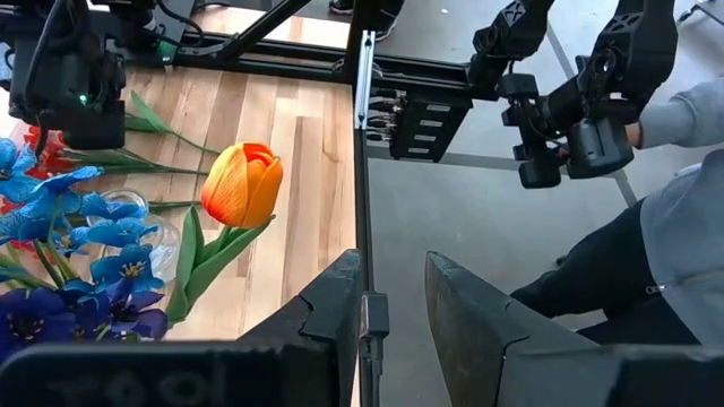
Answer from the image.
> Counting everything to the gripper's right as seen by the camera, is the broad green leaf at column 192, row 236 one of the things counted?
no
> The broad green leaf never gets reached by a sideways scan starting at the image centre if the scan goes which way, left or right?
right
